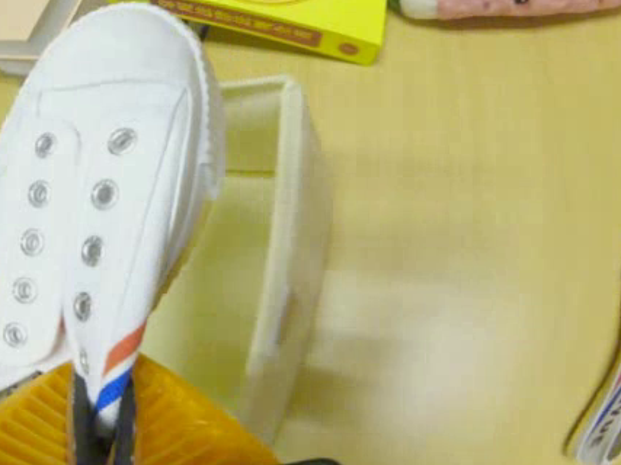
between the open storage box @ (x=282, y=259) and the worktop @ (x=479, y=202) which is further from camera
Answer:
worktop
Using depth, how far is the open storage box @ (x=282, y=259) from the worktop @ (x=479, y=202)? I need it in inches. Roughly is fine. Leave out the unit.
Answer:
9
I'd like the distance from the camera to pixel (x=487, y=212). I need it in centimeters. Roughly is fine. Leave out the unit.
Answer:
37
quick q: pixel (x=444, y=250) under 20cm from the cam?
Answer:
no
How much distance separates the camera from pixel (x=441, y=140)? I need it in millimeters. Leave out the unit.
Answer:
390
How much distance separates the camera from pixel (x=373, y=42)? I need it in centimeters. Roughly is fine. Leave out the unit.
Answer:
38
